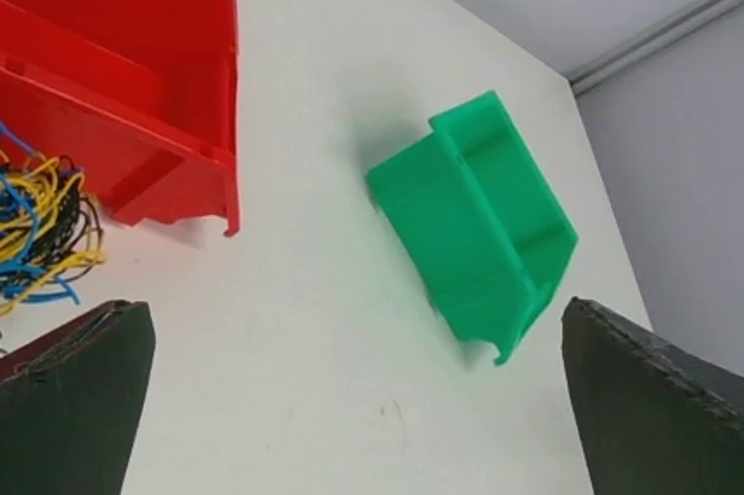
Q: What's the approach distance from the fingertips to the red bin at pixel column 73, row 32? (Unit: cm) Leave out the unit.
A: 26.2
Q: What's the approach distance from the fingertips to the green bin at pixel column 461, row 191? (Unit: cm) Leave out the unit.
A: 27.0
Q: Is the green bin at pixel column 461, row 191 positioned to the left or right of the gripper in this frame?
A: right
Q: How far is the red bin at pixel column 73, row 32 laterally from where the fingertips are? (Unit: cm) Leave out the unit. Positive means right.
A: -15.8
